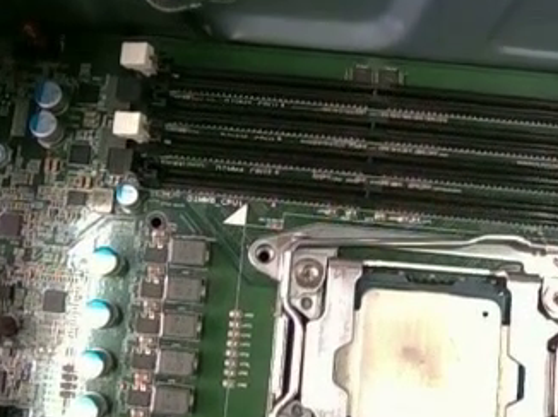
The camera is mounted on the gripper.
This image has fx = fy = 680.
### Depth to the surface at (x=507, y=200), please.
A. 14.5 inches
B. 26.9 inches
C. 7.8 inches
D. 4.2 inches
C.

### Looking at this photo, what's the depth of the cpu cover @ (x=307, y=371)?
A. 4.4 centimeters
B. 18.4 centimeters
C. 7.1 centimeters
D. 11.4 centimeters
B.

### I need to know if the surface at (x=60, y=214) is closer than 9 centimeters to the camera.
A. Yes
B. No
B.

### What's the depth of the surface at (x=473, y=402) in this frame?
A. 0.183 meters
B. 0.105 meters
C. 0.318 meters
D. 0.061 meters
A.

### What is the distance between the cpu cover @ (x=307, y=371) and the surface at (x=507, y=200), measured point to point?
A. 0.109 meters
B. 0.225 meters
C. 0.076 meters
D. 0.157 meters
C.

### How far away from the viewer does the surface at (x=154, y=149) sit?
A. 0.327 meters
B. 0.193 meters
B.

